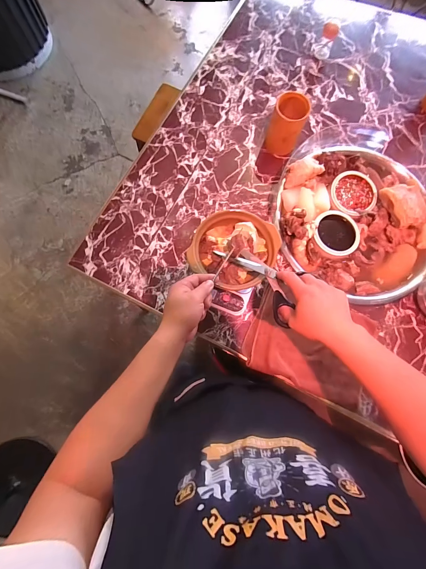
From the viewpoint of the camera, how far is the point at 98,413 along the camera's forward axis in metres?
0.356

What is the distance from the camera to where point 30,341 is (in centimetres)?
143.0

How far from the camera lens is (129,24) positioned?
1.852 m

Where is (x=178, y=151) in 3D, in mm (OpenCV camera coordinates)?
(-96, -370, 742)

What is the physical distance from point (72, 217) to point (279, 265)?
1.408 metres

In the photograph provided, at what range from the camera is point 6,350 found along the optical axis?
4.612ft

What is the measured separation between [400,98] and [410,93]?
69mm

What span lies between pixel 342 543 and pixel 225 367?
0.898 m

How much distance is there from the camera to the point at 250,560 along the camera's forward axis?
17.7cm

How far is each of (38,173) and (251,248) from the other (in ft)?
5.520

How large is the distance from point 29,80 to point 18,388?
196.7 centimetres

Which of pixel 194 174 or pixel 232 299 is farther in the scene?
pixel 194 174

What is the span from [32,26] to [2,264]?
5.004 ft

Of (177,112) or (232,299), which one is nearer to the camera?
(232,299)

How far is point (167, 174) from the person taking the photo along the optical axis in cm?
72.5

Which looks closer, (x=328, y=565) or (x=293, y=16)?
(x=328, y=565)

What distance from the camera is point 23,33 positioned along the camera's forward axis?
64.52 inches

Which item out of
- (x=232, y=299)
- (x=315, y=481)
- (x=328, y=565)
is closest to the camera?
(x=328, y=565)

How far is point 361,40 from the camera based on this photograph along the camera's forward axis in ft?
2.799

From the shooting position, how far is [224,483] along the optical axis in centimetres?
24.0

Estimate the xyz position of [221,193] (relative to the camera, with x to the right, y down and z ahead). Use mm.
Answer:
(23, -242, 714)

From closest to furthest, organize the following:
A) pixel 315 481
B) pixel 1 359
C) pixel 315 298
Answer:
pixel 315 481, pixel 315 298, pixel 1 359

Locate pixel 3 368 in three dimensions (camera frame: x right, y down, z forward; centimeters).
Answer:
(-109.0, 43.6, 138.7)
